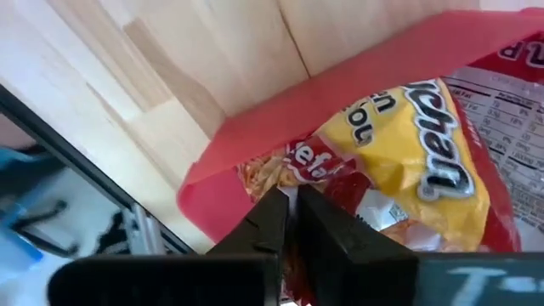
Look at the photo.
Compare the surface at [87, 217] with the surface at [206, 72]: which one is closer to the camera? Return JSON.
Answer: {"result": "surface at [206, 72]"}
Kindly provide the distance between the surface at [87, 217] and the surface at [161, 176]. (in cm) Roughly is fine. Return JSON.
Answer: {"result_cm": 8}
I'd like the distance from the camera to the surface at [189, 121]. (in cm) Roughly is fine. Return JSON.
Answer: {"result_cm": 19}
If I'm looking through this camera, how far away is the surface at [409, 27] (cm)? Roughly is fine. Return JSON.
Answer: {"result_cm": 15}
Which lies at a shorter distance from the camera: the surface at [215, 145] or the surface at [141, 236]? Return JSON.
Answer: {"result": "surface at [215, 145]"}
how far between the surface at [215, 145] and the surface at [206, 72]
(in cm) Roughly is fine. Return JSON.
Answer: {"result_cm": 5}
Give me the range from the camera to the surface at [161, 176]. (in cm) Roughly is fine. Return JSON.
Answer: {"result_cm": 22}
